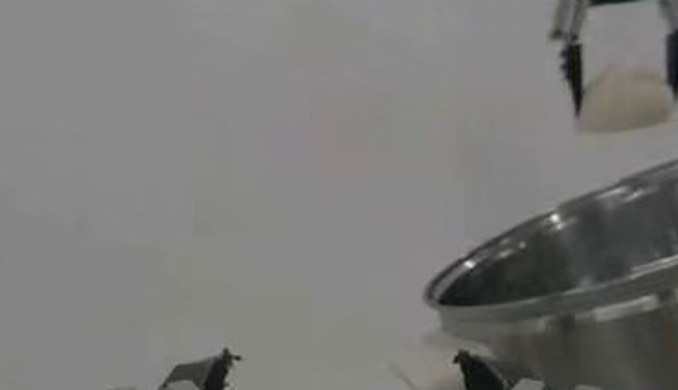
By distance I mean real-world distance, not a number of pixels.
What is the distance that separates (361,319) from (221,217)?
0.635 feet

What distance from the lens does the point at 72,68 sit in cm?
64.6

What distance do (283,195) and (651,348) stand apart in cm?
46.6

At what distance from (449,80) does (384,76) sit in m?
0.077

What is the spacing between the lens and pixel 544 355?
28.4 centimetres

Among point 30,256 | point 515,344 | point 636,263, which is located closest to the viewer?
point 515,344

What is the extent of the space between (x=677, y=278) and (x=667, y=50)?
28.9cm

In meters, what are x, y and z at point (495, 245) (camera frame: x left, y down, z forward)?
(-0.120, 0.039, 0.469)

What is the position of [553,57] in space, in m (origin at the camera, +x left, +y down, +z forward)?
(-0.259, -0.164, 0.750)

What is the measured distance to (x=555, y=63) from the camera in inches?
29.51

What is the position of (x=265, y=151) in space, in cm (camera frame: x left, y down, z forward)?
(8.3, -4.7, 67.7)

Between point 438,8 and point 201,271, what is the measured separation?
0.410 m

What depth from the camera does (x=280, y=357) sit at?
0.664 metres

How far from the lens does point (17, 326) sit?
0.621 metres

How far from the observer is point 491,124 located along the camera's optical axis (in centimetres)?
72.6

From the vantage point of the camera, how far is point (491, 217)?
715 mm

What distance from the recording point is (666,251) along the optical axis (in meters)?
0.456

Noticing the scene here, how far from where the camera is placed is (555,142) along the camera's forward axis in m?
0.738

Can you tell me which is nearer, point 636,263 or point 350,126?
point 636,263

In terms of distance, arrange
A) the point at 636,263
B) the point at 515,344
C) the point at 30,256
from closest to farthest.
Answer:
the point at 515,344 < the point at 636,263 < the point at 30,256

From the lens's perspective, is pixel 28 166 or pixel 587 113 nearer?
pixel 587 113

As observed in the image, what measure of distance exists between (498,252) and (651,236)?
11.3 cm

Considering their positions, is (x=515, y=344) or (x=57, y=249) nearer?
(x=515, y=344)
